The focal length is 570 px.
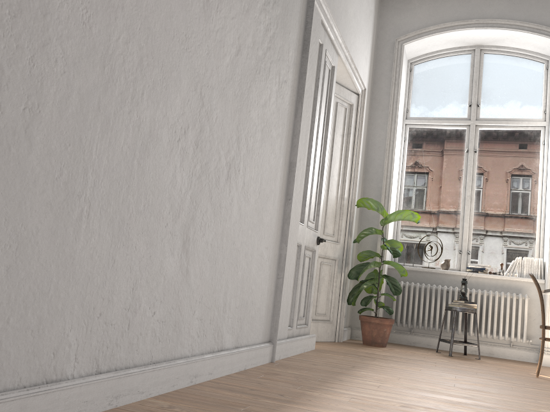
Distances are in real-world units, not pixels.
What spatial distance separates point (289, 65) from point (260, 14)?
0.63 meters

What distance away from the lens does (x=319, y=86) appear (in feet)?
16.2

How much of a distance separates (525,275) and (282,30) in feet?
14.5

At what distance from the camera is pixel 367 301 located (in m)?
6.24

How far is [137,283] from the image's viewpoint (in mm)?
2388

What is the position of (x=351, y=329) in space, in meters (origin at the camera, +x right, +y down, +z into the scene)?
(0.91, 1.48, 6.81)

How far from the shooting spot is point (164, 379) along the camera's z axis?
2.59m

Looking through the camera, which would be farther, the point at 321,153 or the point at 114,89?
the point at 321,153

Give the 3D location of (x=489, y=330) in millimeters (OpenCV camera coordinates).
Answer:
(2439, 1416, 6454)

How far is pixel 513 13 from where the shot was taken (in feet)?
22.5

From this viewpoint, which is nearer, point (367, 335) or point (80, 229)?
point (80, 229)

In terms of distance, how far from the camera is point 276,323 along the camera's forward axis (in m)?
4.07

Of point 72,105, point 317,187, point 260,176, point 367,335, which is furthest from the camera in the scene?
point 367,335

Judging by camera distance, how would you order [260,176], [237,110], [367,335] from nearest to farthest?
[237,110] → [260,176] → [367,335]

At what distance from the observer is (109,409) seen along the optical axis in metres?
2.20

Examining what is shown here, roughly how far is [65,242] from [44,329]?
0.96ft

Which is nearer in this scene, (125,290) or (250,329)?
(125,290)

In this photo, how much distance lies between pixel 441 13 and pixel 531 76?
54.9 inches

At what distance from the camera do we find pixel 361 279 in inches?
272

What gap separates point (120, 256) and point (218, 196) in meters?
0.92

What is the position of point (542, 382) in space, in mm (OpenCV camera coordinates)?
(2202, 1451, 4670)

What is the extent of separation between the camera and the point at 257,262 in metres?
3.72

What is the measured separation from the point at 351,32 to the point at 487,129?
247 centimetres
